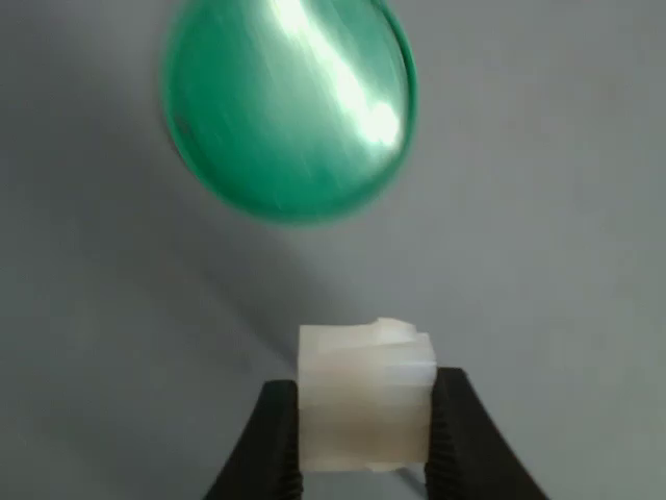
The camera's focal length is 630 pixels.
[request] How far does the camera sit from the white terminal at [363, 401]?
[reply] 113 millimeters
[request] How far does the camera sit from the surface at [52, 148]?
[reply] 219 millimeters
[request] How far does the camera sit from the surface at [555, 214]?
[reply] 246 millimeters
